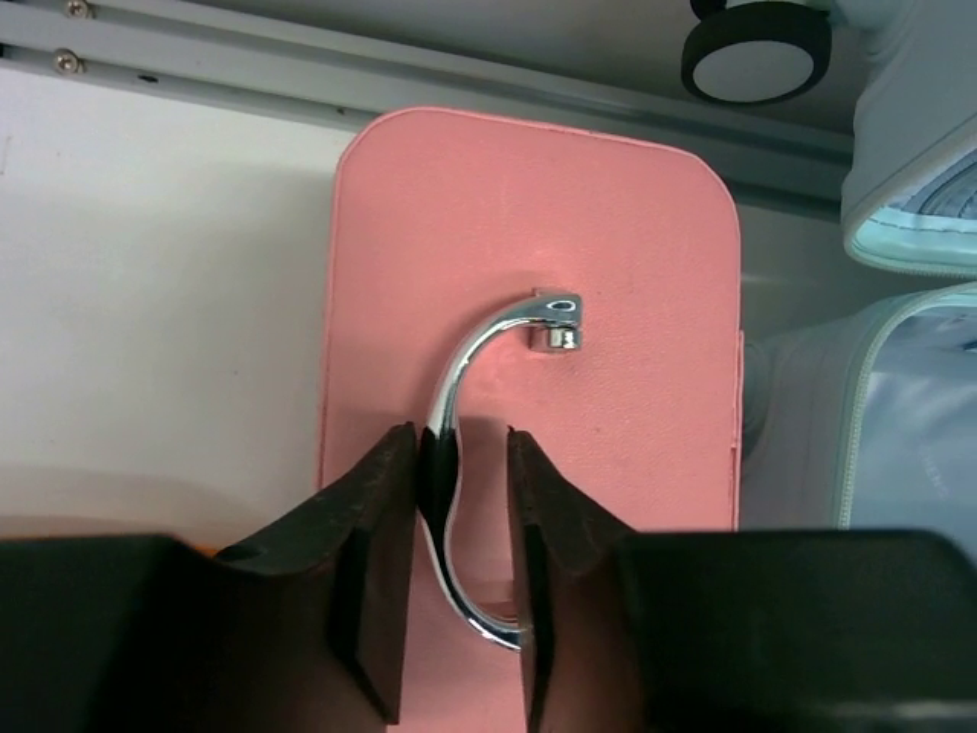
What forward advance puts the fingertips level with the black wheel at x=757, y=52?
Approximately 5.7in.
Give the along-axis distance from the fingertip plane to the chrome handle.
Approximately 1.0in.
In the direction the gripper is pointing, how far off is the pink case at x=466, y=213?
Approximately 2.0in.
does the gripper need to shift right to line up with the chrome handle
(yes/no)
Yes.
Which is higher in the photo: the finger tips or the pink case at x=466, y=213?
The pink case at x=466, y=213.
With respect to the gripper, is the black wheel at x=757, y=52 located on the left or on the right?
Right.
